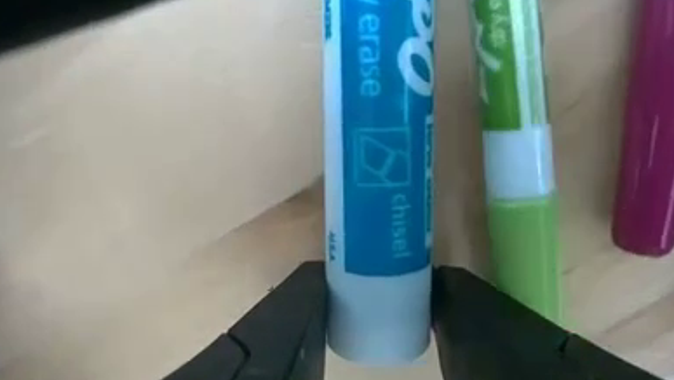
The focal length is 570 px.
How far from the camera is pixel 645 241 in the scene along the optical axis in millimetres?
92

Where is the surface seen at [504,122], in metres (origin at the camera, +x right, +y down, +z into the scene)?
(0.027, -0.011, 0.091)

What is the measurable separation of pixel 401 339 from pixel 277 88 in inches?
1.92

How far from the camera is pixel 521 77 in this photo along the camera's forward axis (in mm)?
89

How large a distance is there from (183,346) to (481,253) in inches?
2.52

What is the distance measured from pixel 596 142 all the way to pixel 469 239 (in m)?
0.03

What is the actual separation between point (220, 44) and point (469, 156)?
49mm

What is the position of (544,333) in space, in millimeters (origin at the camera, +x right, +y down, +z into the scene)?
(28, 19, 75)

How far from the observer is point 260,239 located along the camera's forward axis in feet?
0.36

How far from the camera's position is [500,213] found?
0.311ft

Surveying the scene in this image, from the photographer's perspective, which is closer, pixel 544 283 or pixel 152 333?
pixel 544 283

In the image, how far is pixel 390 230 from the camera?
8.8 cm

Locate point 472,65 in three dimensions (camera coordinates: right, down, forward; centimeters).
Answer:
(2.3, -2.1, 9.7)

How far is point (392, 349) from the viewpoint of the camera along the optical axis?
9.3 cm

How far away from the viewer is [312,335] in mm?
79

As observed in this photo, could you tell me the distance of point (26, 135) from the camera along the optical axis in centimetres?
11.1

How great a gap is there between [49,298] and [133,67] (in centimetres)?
5.4

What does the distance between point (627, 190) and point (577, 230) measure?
12 mm

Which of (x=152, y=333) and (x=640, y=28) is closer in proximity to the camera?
(x=640, y=28)

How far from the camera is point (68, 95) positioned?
10.8 cm

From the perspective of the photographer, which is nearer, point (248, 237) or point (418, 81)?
point (418, 81)
